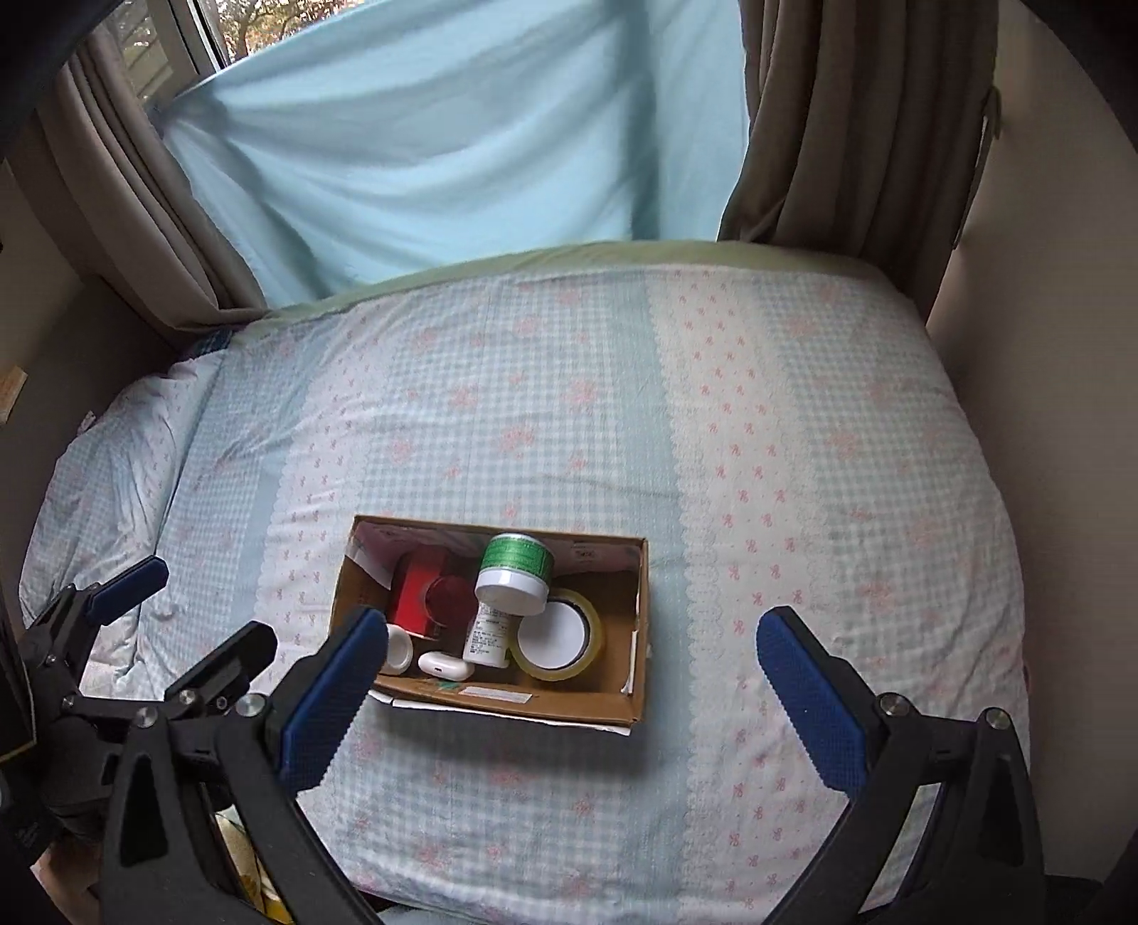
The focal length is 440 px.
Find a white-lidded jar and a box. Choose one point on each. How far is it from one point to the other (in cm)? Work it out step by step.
White-lidded jar: pixel (516, 570), depth ≈ 38.9 cm
Box: pixel (606, 570), depth ≈ 46.9 cm
Gap in the image plane ≈ 9.0 cm
Depth gap = 46.9 − 38.9 = 8.0 cm
Distance = √(gap in the image plane² + depth gap²) = √(9.0² + 8.0²) = 12.0 cm
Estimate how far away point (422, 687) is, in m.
0.38
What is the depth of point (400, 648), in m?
0.41
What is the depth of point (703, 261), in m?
0.67
